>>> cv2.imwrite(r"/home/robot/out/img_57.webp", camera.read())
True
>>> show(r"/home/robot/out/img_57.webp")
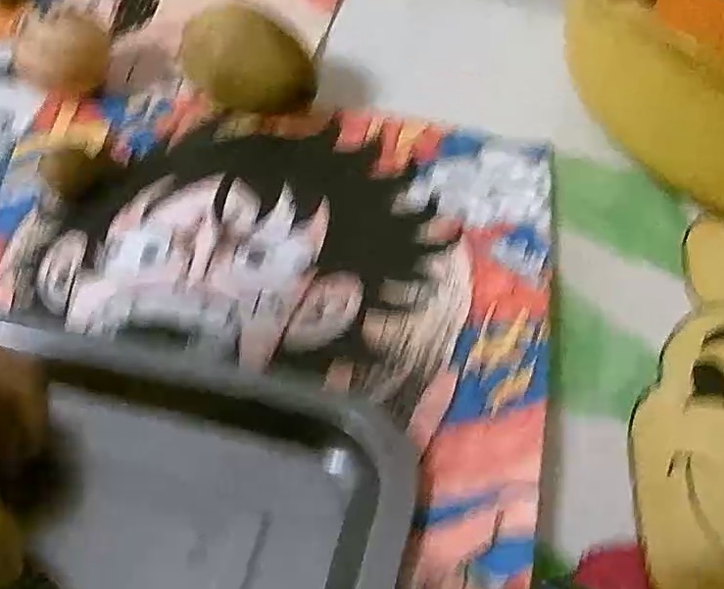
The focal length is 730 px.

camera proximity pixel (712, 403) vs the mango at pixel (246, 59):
pixel (712, 403)
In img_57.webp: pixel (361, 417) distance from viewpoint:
241 millimetres
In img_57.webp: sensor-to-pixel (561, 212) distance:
324 millimetres
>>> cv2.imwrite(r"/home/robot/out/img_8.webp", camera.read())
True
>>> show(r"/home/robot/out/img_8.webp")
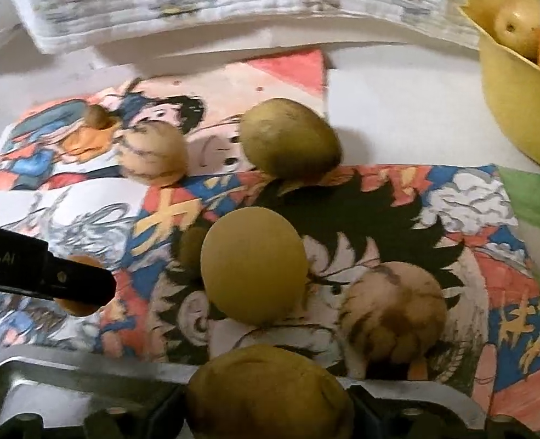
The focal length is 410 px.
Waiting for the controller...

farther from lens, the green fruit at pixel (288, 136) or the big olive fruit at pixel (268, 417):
the green fruit
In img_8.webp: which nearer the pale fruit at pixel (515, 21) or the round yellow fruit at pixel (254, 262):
the round yellow fruit
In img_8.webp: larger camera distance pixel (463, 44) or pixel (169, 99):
pixel (169, 99)
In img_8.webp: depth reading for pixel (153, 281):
252 millimetres
